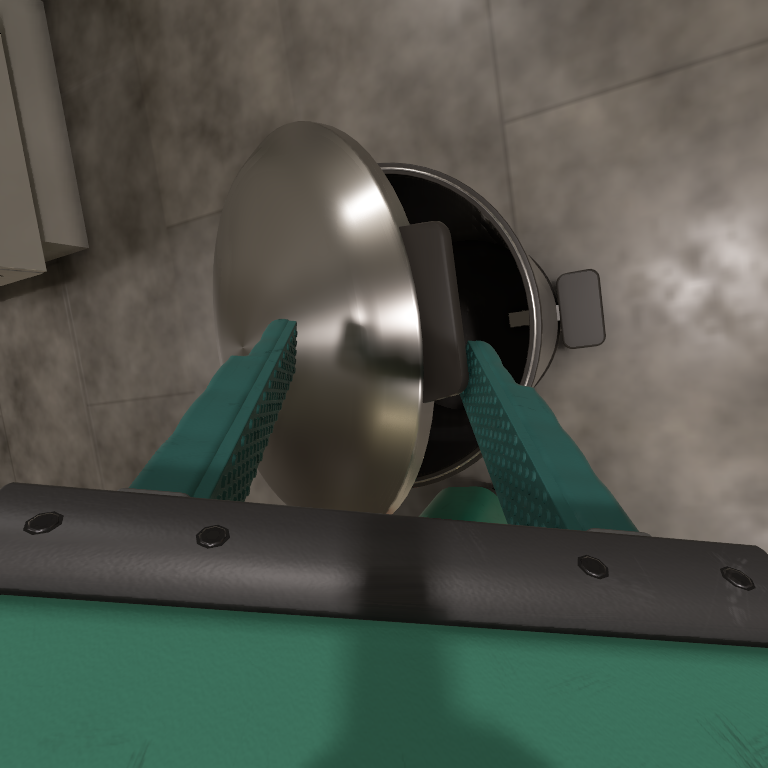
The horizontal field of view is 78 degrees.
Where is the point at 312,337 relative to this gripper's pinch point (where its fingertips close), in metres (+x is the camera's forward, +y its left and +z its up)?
(0.019, 0.033, 0.010)

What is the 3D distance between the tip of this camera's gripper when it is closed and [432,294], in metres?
0.036

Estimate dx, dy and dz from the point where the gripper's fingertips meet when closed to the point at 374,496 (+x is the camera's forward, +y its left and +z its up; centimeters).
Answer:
(3.1, 0.3, -7.0)

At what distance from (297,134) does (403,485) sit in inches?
7.37

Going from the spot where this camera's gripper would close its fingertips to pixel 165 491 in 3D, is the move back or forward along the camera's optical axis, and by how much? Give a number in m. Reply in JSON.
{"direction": "back", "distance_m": 0.117}

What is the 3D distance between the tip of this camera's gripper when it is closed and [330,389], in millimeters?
34

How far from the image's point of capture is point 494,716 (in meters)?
0.051

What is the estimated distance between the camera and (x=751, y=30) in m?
0.520

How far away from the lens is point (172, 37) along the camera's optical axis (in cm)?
80.9

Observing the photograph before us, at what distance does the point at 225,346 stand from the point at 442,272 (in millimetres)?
182

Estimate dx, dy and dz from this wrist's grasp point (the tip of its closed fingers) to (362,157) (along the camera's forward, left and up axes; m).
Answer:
(0.008, 0.008, 0.092)

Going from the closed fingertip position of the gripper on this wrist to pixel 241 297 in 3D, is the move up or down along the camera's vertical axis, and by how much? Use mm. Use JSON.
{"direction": "up", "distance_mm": 38}

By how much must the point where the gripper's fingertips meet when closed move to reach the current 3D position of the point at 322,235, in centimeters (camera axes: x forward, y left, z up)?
(0.9, 2.7, 5.6)

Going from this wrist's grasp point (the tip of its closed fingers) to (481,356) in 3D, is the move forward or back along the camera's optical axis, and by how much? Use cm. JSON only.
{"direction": "back", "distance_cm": 2.0}

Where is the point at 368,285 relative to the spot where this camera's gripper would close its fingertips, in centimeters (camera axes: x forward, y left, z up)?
(-0.4, 0.5, 3.0)

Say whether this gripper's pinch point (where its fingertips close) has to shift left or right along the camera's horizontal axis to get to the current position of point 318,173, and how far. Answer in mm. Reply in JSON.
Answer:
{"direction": "left", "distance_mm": 29}

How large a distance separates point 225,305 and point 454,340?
0.175 m

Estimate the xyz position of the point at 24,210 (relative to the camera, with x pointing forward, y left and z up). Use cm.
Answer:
(83.1, 63.4, 30.6)

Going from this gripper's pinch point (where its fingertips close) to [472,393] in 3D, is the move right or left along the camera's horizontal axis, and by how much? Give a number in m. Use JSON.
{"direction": "right", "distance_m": 0.037}

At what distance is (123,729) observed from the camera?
4.5 centimetres
